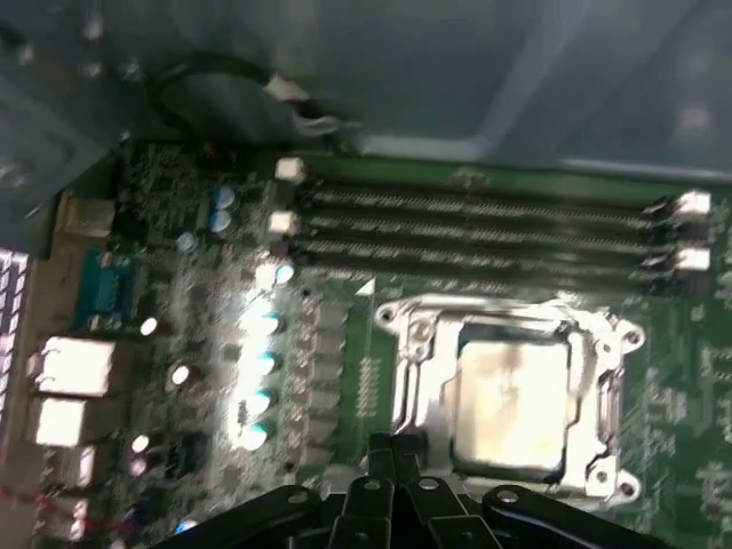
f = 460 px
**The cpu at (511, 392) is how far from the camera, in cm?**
16.6 cm

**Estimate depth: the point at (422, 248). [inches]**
7.1 in

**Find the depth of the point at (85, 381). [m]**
0.148 m

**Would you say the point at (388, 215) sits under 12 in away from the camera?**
yes

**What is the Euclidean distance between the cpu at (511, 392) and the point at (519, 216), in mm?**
68 mm

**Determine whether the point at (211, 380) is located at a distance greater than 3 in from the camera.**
yes

